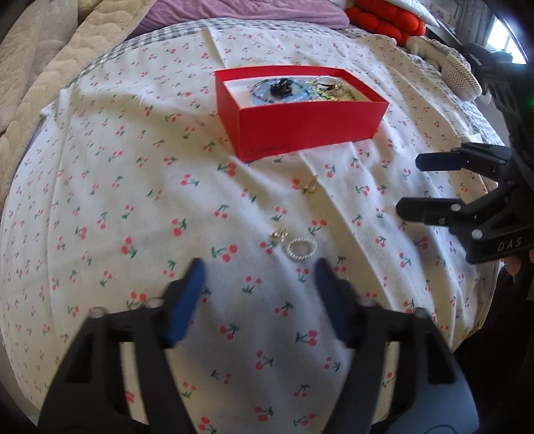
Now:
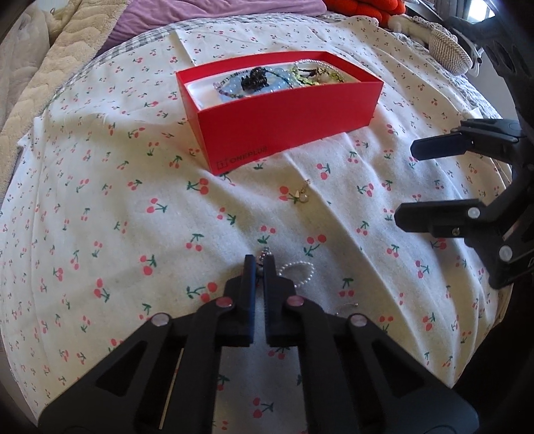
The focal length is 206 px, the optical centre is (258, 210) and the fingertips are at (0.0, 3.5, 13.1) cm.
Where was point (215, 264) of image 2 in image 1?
[237, 230]
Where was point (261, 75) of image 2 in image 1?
[287, 86]
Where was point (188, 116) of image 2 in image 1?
[219, 110]
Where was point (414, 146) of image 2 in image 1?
[419, 158]
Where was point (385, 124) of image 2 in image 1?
[386, 139]
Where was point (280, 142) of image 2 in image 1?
[297, 143]
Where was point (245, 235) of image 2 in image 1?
[262, 212]
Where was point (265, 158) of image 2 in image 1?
[283, 154]
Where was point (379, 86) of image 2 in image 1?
[385, 106]
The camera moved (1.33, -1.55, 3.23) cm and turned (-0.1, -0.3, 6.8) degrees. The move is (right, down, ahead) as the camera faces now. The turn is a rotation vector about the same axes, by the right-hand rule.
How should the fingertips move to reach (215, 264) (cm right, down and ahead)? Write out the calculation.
Match in image 1: (237, 230)
Lens distortion: too large to triangulate
Estimated depth ~ 12.1 cm
Right of the camera = (x - centre x) * depth / focal length = (215 - 258) * 12.1 / 206 = -2.5 cm
Down from the camera = (y - centre y) * depth / focal length = (264 - 210) * 12.1 / 206 = 3.2 cm
Offset = (right, down, depth) - fingertips = (-2.5, 3.2, 12.1) - (0.0, 3.5, 13.1) = (-2.5, -0.3, -1.0) cm
Between the fingers? maybe
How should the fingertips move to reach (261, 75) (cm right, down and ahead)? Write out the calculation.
Match in image 1: (287, 86)
Lens distortion: too large to triangulate
Estimated depth ~ 14.5 cm
Right of the camera ~ 0.2 cm
Down from the camera ~ -11.2 cm
Offset = (right, down, depth) - fingertips = (0.2, -11.2, 14.5) - (0.0, 3.5, 13.1) = (0.2, -14.7, 1.4) cm
Between the fingers? no
